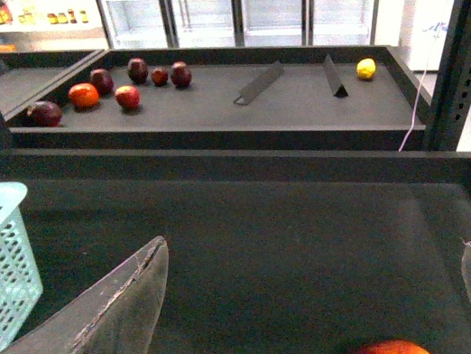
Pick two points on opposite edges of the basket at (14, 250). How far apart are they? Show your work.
Physical size ≈ 20.3 cm
Edges: (19, 182), (19, 330)
Size in the image = 330 − 182 = 148 px
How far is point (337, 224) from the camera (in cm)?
67.0
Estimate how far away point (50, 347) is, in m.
0.06
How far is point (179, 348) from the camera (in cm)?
47.2
